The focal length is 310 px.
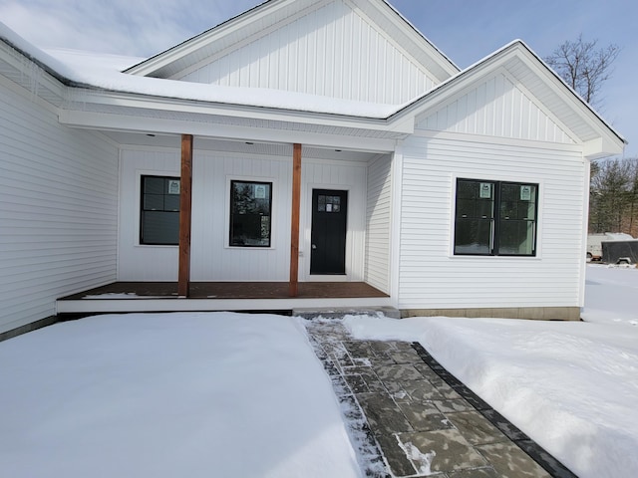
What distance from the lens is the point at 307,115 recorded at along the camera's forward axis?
457cm

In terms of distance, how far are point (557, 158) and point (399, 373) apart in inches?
208

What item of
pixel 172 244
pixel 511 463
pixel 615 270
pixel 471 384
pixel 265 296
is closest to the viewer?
pixel 511 463

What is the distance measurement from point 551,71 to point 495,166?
1735 mm

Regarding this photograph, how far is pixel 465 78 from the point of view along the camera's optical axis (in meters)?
5.03

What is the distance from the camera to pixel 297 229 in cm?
489

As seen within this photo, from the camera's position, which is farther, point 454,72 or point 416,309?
point 454,72

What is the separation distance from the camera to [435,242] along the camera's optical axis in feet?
17.8

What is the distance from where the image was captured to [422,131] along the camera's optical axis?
17.4 ft

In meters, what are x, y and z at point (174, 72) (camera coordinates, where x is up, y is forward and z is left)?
(3.20, 5.87, 2.76)

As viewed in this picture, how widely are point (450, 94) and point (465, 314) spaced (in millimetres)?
3821

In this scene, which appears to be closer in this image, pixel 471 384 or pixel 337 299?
pixel 471 384

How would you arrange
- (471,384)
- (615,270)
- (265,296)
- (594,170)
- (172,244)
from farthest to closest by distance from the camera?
(594,170), (615,270), (172,244), (265,296), (471,384)

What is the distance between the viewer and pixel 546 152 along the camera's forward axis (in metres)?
5.71

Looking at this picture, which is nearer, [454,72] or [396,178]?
[396,178]

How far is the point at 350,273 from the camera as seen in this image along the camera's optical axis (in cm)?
690

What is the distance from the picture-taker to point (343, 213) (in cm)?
694

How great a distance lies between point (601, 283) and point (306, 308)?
418 inches

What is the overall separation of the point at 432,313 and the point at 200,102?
5.02 meters

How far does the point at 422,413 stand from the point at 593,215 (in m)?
28.7

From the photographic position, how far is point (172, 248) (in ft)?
20.7

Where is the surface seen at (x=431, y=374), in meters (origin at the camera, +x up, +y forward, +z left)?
(-1.46, 3.29, -1.21)

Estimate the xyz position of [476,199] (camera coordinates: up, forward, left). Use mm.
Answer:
(716, 5574, -2857)
